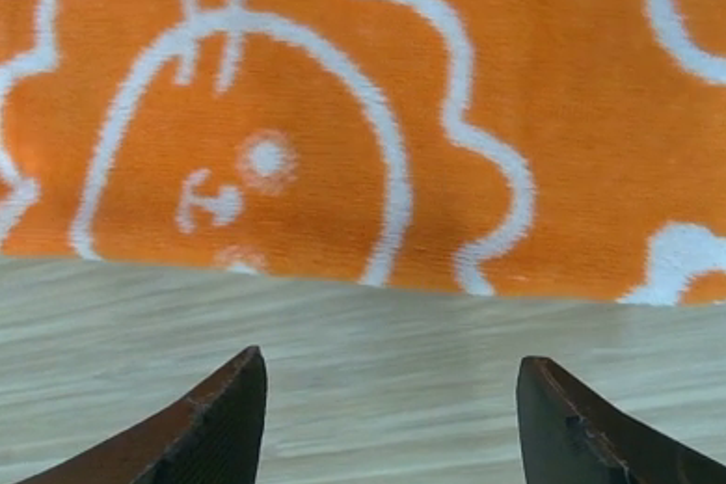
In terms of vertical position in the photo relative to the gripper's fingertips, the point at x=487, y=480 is further down.
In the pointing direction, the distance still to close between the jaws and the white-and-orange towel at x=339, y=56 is 3 inches.
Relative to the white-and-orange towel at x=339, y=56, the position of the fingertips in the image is lower.
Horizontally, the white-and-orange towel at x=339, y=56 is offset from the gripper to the left.
